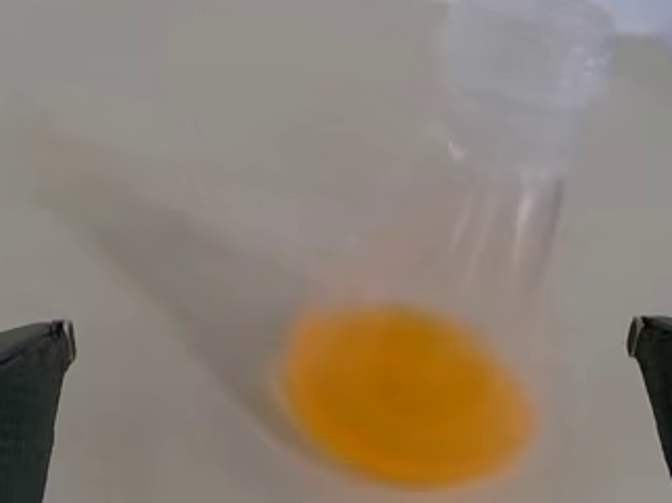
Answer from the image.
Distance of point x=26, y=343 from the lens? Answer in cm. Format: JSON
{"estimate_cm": 8.9}
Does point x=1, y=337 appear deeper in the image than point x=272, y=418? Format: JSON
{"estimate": false}
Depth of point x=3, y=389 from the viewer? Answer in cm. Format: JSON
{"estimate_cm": 7.7}
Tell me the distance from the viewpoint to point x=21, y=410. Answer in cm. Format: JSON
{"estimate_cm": 8.3}
